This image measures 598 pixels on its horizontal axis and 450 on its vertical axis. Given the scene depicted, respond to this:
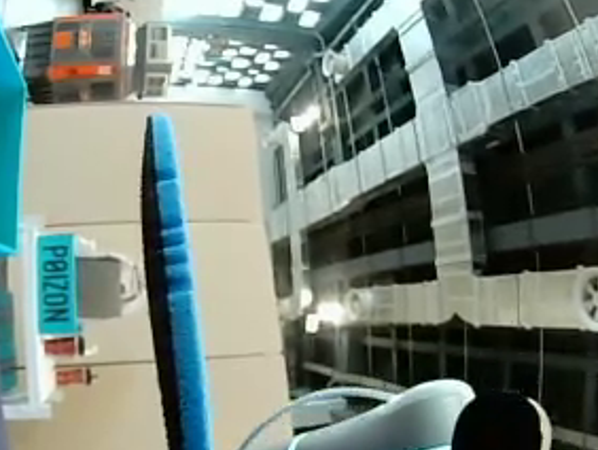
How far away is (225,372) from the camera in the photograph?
2.198 meters

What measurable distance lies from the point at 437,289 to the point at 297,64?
468.7 centimetres

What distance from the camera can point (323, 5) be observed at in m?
6.547

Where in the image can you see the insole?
(177, 364)

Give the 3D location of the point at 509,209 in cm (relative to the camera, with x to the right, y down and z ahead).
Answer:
(217.9, -26.8, 429.0)

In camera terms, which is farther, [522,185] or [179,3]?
[179,3]

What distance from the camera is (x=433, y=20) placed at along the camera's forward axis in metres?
5.007

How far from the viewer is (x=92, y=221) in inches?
89.96

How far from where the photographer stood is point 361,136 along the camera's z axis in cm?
630.9

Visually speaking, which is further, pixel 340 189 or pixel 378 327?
pixel 340 189

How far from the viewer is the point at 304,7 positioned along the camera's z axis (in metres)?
6.554

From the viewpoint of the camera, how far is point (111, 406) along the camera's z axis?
1863mm

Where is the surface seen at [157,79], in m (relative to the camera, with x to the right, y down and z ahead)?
(-1.277, -1.460, 4.056)

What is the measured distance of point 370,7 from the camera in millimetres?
6161

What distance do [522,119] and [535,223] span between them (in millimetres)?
1026

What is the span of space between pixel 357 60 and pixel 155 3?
294.1 cm

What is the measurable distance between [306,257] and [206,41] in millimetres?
3855

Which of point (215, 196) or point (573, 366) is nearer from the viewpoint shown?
point (215, 196)
